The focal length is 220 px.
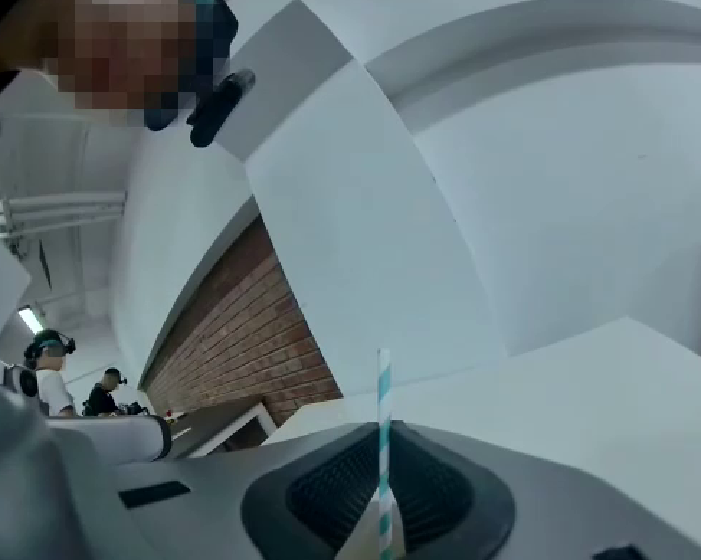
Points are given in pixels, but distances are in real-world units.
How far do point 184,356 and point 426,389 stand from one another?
180.5 cm

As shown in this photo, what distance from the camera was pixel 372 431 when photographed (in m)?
0.09

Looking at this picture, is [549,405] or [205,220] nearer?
[549,405]

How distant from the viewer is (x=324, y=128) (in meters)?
0.44

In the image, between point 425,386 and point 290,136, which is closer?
point 425,386

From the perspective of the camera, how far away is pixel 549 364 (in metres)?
0.24

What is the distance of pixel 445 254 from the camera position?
1.141 ft

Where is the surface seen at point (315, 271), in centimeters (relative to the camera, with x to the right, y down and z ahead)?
(-7.7, -2.0, 49.1)

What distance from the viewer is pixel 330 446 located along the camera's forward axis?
0.248ft

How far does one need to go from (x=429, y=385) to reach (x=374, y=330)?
0.16m

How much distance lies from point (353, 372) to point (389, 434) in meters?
0.41

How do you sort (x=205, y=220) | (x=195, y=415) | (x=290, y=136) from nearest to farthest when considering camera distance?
(x=290, y=136), (x=205, y=220), (x=195, y=415)

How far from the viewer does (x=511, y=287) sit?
43.4 centimetres

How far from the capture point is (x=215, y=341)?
1.13m

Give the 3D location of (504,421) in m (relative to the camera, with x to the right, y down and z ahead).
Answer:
(0.203, 0.186, 0.207)

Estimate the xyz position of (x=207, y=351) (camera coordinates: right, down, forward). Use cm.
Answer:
(-88.9, 41.1, 120.1)

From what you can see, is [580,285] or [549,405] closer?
[549,405]

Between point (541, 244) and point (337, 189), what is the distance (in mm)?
474

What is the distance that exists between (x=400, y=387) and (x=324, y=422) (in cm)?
19.0

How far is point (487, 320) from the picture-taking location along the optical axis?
32.0cm

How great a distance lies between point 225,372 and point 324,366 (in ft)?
2.54

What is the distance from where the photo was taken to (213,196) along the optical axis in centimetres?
74.7

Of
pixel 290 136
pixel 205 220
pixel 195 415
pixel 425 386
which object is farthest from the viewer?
pixel 195 415
